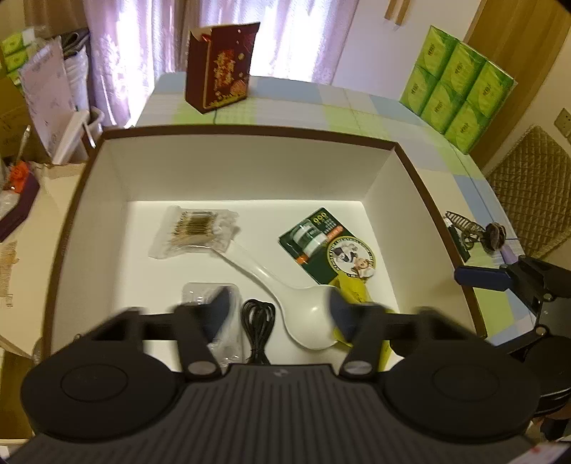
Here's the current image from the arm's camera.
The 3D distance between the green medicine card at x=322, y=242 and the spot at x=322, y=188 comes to 8.4 centimetres.
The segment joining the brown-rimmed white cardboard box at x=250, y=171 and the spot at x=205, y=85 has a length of 21.2 centimetres.
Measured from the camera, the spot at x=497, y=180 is 81.3 centimetres away.
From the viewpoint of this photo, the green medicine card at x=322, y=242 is 30.4 centimetres away.
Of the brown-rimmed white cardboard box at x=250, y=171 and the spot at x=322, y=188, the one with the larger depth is the spot at x=322, y=188.
